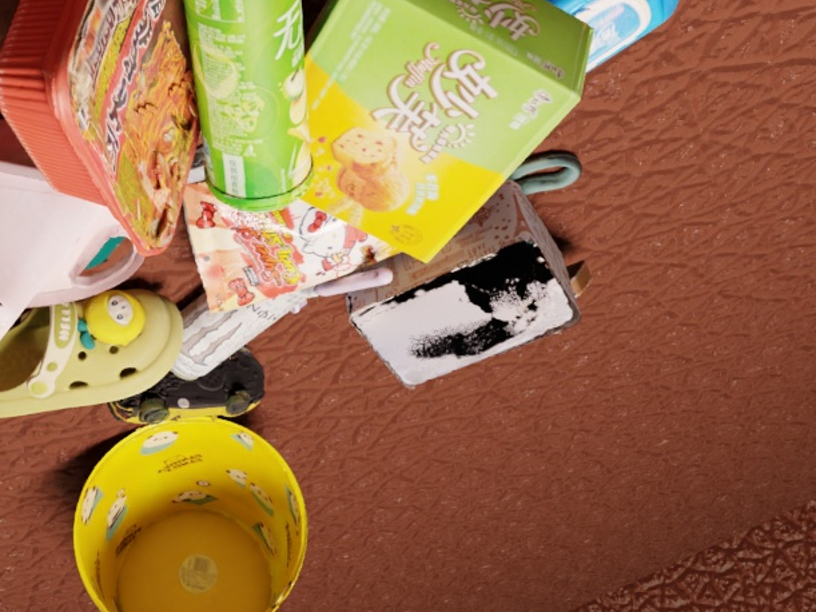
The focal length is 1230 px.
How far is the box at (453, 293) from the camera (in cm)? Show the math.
Opposite edges: (380, 359), (555, 243)
Real span ≈ 19.1 cm
Span in pixels = √((555 − 380)² + (359 − 243)²) = 210 px
Distance = focal length × real span / span in pixels = 1230 × 19.1 / 210 = 111.9 cm
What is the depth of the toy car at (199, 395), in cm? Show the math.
Opposite edges: (116, 419), (264, 371)
Real span ≈ 14.4 cm
Span in pixels = √((264 − 116)² + (419 − 371)²) = 156 px
Distance = focal length × real span / span in pixels = 1230 × 14.4 / 156 = 113.5 cm
